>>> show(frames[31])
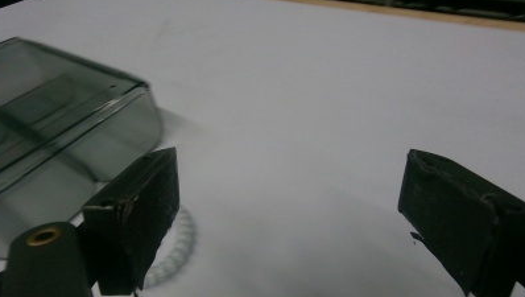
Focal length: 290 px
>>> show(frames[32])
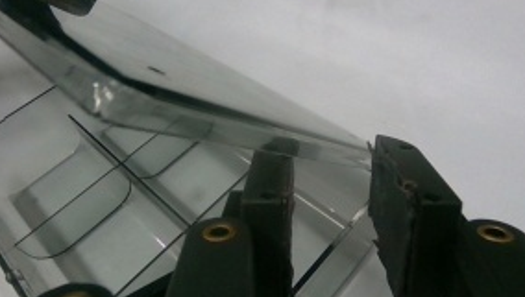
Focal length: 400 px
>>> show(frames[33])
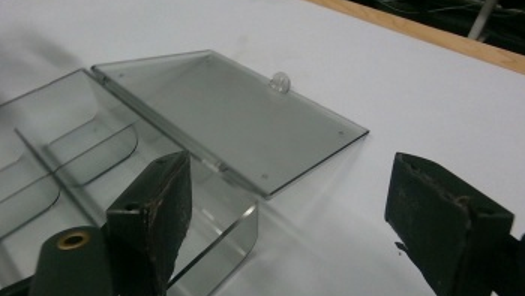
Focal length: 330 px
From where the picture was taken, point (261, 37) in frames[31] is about 33.5cm away.
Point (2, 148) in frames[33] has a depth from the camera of 22.8cm.
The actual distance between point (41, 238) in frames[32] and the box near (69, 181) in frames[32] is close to 3.8cm.
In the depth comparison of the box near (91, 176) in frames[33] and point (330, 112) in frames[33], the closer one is the box near (91, 176) in frames[33].
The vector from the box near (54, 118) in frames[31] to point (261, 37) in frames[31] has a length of 22.5cm.
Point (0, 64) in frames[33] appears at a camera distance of 33.2cm.
